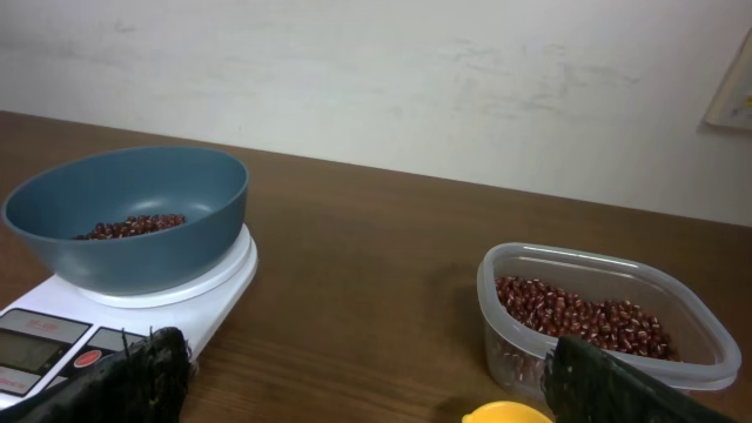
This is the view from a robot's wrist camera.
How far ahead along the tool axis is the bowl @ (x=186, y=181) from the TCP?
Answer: around 0.293 m
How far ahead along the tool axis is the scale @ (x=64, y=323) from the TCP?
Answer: around 0.146 m
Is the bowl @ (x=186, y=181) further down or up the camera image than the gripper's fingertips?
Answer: up
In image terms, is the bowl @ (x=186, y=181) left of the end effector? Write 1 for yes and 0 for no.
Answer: 1
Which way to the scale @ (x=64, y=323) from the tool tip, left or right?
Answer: left
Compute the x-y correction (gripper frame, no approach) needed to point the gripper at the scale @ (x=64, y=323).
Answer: 0.229 m to the left / 0.121 m down
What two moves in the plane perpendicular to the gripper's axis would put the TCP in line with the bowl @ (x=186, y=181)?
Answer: 0.193 m to the left / 0.063 m down
